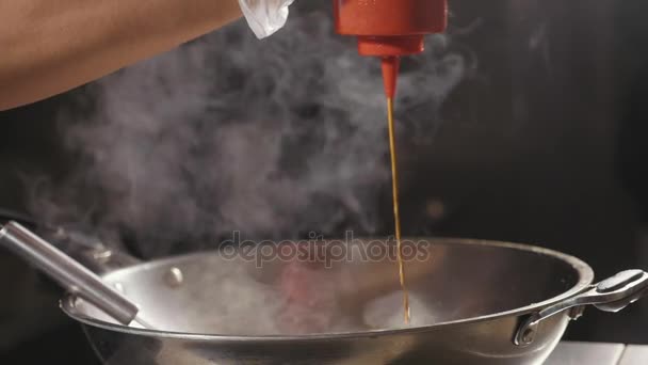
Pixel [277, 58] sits 44.9 inches from the camera.
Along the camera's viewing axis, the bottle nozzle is 34.5 inches out.
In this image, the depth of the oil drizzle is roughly 36.4 inches.
